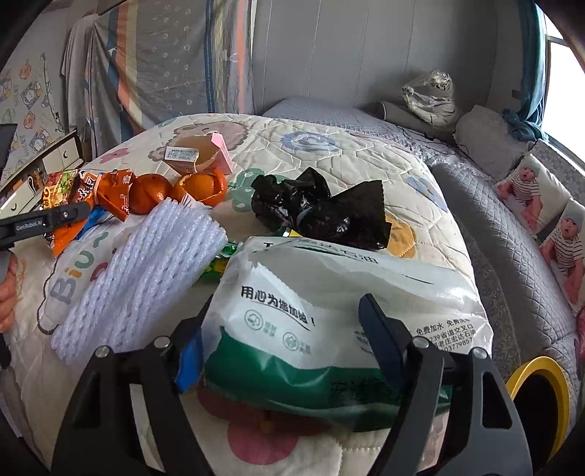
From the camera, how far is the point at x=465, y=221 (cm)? 67.8 cm
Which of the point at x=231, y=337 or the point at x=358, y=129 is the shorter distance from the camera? The point at x=231, y=337
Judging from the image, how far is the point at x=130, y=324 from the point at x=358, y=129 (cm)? 120.3 cm
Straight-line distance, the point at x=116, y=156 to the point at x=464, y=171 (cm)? 139.4 cm
